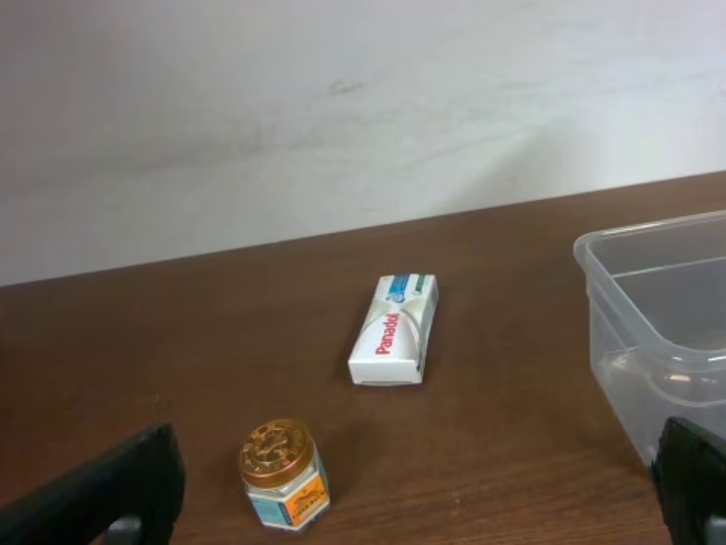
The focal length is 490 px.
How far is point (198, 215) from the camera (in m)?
0.600
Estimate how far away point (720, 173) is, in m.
0.620
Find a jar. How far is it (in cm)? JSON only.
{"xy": [282, 470], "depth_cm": 24.7}
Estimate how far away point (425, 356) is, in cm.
38.7
